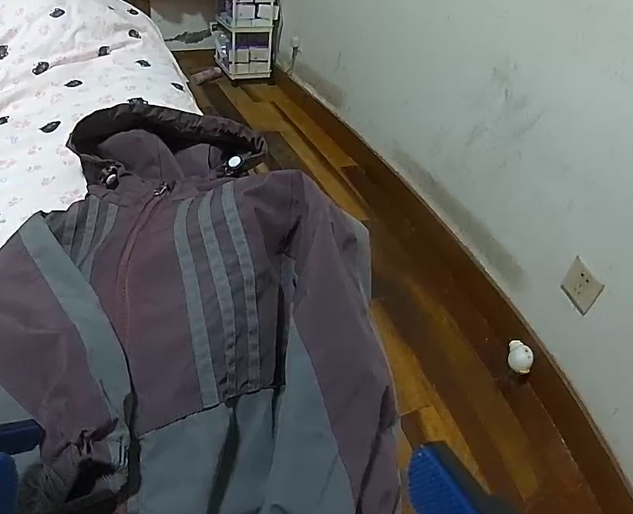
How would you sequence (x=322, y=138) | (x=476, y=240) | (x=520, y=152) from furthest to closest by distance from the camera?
(x=322, y=138) > (x=476, y=240) > (x=520, y=152)

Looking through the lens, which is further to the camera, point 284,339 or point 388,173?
point 388,173

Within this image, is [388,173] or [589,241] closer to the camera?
[589,241]

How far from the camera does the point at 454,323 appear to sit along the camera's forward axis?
45.49 inches

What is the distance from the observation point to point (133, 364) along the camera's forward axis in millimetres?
259

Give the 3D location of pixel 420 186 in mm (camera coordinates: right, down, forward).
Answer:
(314, -210, 1378)

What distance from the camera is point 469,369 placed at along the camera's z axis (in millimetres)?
1052

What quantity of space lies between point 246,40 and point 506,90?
1436 mm

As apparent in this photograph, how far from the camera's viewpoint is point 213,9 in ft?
7.070

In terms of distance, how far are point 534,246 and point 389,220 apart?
1.715ft

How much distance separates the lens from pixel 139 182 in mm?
450

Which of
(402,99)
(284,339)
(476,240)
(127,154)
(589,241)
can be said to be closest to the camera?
(284,339)

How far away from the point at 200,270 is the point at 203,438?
0.361 ft

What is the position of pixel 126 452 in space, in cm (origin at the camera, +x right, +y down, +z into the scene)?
(-9.5, 10.0, 21.1)

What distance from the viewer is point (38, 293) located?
289mm

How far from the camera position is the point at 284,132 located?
1799 millimetres

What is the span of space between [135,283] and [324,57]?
164.9cm

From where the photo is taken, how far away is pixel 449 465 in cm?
10.0

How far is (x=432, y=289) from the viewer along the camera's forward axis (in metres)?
1.236

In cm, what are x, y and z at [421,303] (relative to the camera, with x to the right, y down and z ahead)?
(27.3, 11.3, 119.4)

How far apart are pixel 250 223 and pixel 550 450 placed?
3.081 feet

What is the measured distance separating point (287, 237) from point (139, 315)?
0.117 metres

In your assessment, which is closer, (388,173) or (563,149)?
(563,149)
